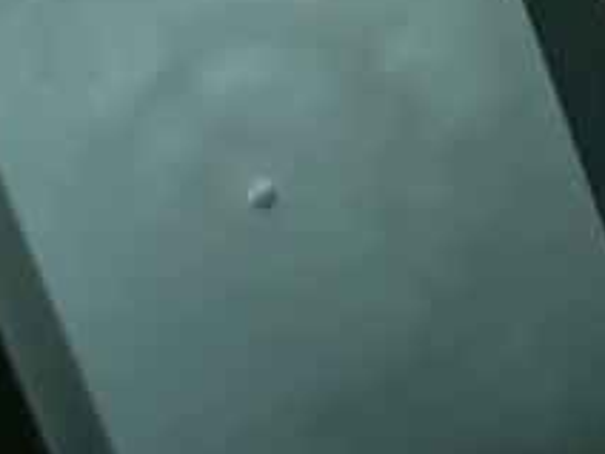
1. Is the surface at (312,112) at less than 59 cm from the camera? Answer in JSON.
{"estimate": true}
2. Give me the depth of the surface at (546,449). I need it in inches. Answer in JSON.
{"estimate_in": 9.9}
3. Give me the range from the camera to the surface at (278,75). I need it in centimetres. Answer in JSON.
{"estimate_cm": 25.8}
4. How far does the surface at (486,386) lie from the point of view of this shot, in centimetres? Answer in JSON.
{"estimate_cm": 25.4}
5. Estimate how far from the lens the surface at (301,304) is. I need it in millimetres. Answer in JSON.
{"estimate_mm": 258}
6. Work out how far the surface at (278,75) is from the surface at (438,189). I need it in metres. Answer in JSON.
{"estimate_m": 0.053}
